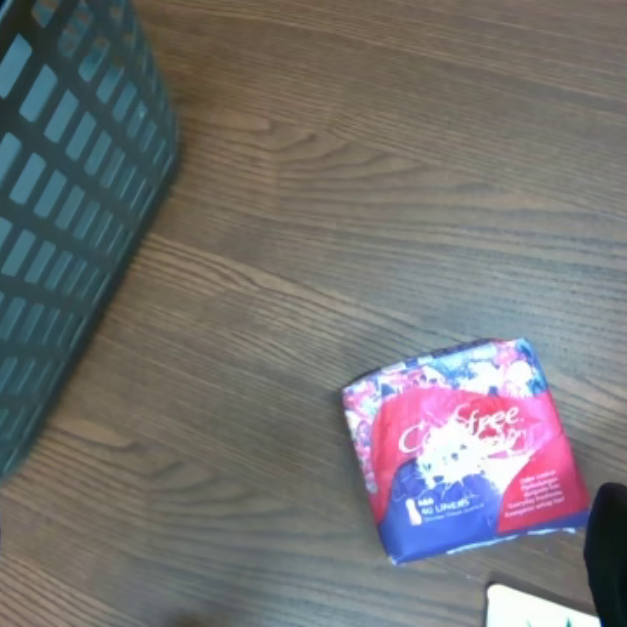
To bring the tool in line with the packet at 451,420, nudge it right.
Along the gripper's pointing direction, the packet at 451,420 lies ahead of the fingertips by 8.7 inches.
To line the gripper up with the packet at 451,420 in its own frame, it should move 4.2 inches right and 5.7 inches down.
